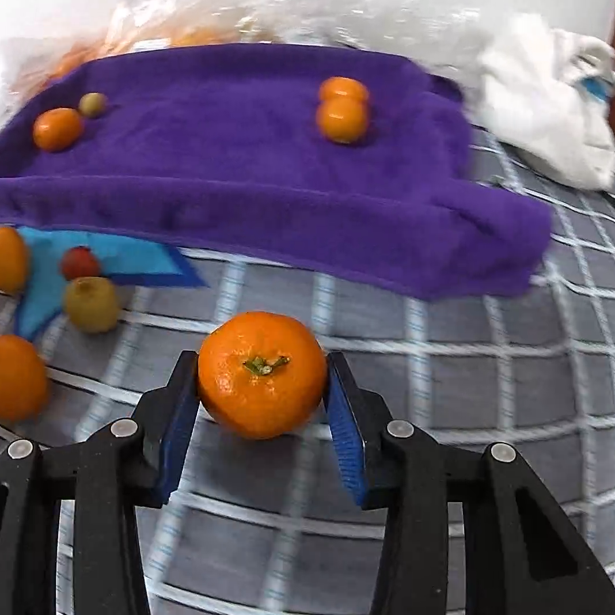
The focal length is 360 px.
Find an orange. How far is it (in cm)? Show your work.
Location: (262, 363)
Edges: (198, 375), (326, 375)
Span in the image = 326 − 198 = 128 px
True span ≈ 3.8 cm
Depth = focal length × true span ÷ span in the image = 360 × 3.8 ÷ 128 = 10.7 cm
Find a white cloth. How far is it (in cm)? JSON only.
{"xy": [538, 103], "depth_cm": 17.7}
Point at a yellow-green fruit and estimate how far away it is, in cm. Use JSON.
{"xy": [90, 298], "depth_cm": 14.3}
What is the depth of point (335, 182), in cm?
19.9
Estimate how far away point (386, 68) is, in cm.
24.9
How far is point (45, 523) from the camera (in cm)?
4.9
